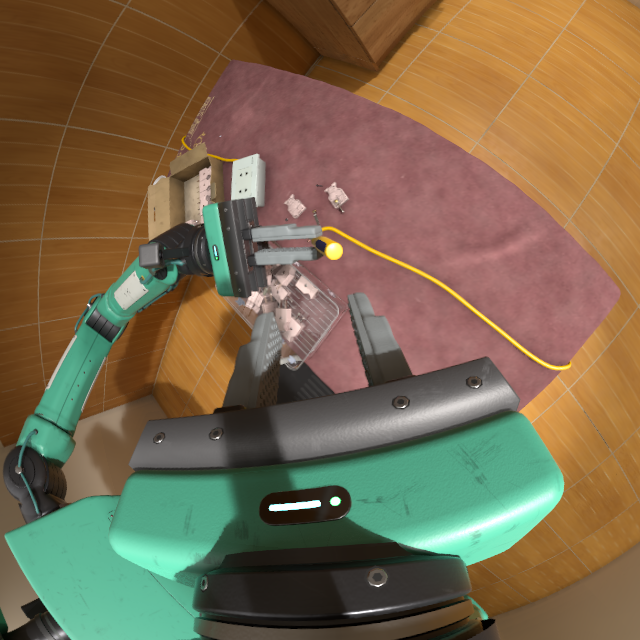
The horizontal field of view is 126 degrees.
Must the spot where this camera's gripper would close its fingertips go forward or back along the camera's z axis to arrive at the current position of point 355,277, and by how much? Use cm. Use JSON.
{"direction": "forward", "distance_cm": 35.1}

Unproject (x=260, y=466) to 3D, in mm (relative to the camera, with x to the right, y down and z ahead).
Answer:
(-14, 36, 64)

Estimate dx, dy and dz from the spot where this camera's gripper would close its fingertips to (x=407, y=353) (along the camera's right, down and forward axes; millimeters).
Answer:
(156, 60, 326)

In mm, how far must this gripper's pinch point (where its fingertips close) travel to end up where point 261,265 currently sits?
200

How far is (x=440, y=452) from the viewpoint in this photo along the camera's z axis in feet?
0.176

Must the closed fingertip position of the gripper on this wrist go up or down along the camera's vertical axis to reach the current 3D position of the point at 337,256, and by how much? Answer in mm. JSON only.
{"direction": "up", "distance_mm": 52}

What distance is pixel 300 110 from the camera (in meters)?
0.509

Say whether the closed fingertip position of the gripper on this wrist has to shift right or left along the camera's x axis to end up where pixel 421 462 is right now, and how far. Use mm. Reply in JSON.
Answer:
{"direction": "right", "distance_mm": 25}

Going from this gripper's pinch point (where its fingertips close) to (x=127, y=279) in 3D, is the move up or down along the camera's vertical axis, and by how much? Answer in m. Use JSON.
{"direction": "up", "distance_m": 0.064}

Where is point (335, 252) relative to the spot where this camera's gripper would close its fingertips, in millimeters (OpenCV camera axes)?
(17, -55, 72)

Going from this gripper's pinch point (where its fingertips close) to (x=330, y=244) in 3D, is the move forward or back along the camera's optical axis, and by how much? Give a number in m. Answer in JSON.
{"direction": "forward", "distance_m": 0.069}

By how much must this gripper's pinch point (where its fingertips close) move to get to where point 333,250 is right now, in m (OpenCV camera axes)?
(0.015, -0.056, 0.071)

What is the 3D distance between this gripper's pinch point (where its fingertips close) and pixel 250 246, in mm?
190

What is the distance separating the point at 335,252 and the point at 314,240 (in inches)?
2.19

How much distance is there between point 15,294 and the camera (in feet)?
2.184

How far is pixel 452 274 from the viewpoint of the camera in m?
0.434

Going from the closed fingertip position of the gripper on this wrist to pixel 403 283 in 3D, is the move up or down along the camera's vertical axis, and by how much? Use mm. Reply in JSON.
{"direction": "up", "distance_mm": 61}

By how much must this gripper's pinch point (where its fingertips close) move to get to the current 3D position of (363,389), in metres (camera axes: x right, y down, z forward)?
(0.015, 0.020, -0.088)
